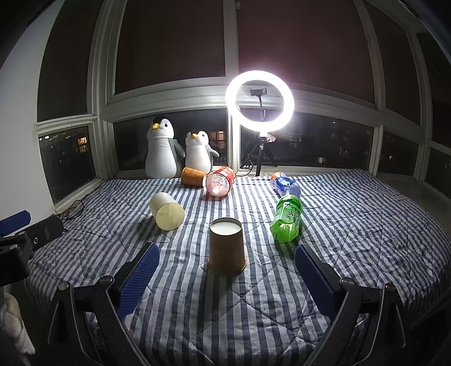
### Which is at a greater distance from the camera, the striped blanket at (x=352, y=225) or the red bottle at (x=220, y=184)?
The red bottle.

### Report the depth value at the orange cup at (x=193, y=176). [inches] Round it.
25 inches.

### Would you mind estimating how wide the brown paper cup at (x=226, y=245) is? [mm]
58 millimeters.

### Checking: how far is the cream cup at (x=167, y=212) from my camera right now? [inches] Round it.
16 inches.

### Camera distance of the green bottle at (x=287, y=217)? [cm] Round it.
35 centimeters.

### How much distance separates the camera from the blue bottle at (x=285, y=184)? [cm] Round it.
52 centimeters.

